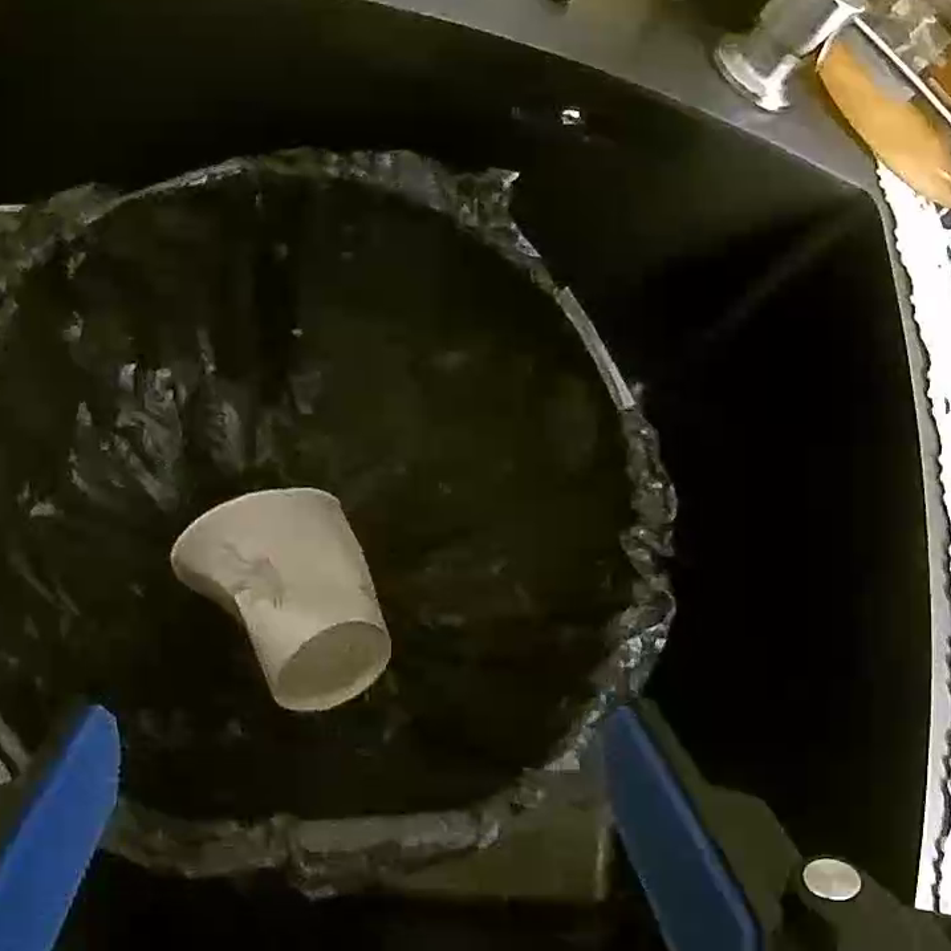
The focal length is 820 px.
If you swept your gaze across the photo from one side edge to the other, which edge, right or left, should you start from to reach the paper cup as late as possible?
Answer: Right
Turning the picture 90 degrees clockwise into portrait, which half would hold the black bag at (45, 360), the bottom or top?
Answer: Top
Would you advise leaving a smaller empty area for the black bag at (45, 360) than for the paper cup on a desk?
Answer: No
